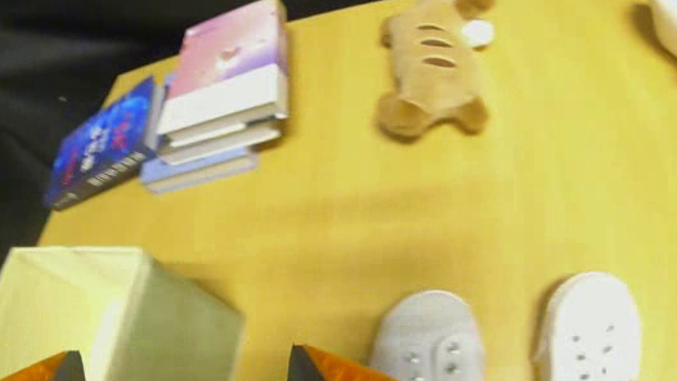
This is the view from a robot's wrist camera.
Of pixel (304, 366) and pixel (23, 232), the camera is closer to pixel (304, 366).
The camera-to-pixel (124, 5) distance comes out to 70.7 centimetres.
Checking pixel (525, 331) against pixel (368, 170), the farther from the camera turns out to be pixel (368, 170).
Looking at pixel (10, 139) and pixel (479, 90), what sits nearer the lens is pixel (479, 90).
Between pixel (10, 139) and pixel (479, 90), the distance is 110.6 centimetres.
